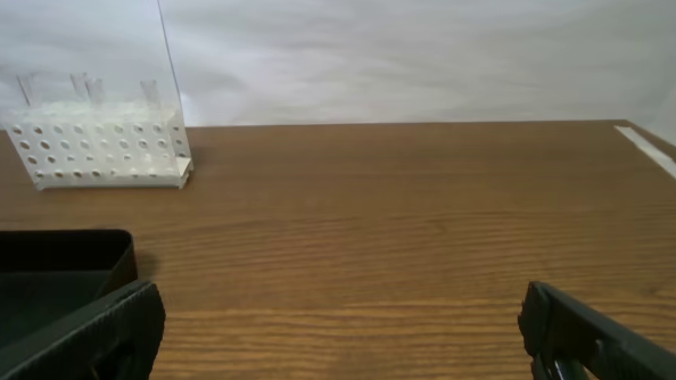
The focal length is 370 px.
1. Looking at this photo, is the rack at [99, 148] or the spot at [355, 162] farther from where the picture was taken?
spot at [355, 162]
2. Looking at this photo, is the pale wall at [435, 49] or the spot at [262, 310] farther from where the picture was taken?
pale wall at [435, 49]
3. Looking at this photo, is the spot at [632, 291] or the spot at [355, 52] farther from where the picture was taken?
spot at [355, 52]
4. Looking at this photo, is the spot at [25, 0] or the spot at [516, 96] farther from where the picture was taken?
spot at [516, 96]
